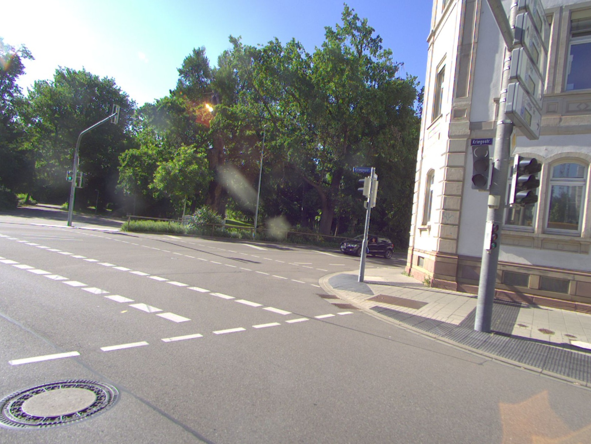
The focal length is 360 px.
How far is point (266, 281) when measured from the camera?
991cm

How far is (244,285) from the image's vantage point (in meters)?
8.82

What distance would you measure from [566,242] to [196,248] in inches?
542

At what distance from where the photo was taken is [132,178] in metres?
31.5

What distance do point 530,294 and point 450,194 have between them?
3462 mm

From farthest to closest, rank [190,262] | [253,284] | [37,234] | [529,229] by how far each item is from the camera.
[37,234] > [190,262] > [529,229] > [253,284]

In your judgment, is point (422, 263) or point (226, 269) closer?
point (226, 269)

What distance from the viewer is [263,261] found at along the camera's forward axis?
14.9 m

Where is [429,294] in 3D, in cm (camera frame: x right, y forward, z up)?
(366, 969, -190)

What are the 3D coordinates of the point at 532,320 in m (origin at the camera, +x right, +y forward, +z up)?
(5.16, 7.55, -2.05)

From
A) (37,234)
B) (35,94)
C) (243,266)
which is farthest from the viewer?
(35,94)

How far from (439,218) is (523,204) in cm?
475

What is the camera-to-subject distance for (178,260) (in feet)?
39.3

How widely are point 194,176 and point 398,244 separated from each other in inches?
790

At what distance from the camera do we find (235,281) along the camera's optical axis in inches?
362

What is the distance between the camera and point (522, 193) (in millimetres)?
5999

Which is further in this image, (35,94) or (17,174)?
(35,94)

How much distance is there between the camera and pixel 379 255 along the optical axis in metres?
24.0

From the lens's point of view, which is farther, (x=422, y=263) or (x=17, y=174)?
(x=17, y=174)

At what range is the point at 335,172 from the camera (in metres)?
32.8

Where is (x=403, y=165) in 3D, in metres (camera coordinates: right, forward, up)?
(9.87, 32.77, 4.94)

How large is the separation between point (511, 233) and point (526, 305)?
6.25ft

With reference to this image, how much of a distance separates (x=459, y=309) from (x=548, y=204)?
4193 millimetres
